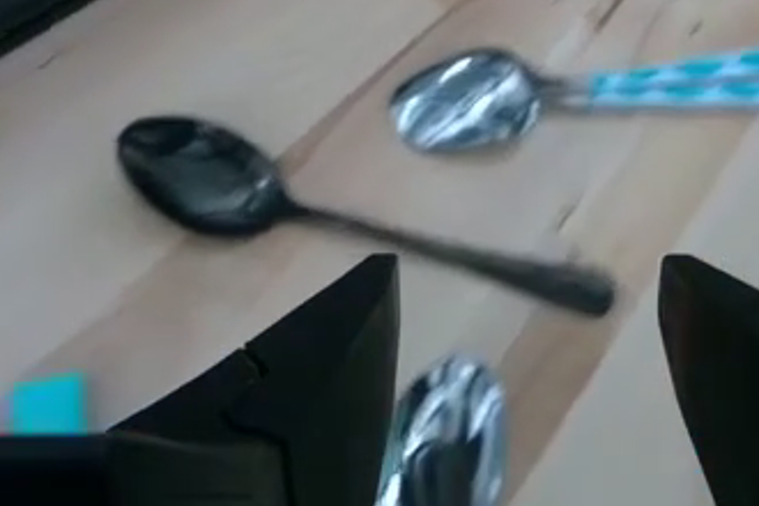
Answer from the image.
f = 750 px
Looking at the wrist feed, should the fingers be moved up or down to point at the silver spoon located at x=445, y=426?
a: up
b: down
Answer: b
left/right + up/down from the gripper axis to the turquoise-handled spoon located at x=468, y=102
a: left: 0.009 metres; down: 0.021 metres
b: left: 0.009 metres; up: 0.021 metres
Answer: a
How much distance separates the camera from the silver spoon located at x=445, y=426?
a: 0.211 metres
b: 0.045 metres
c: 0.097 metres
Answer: a
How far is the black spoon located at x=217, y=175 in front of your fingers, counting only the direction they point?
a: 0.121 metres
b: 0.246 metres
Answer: a
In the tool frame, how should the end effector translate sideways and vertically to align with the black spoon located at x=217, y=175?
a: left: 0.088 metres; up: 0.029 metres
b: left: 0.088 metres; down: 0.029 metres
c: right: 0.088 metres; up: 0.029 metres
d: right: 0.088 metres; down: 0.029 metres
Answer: b
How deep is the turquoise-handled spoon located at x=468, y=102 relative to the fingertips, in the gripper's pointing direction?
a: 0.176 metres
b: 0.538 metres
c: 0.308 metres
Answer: a
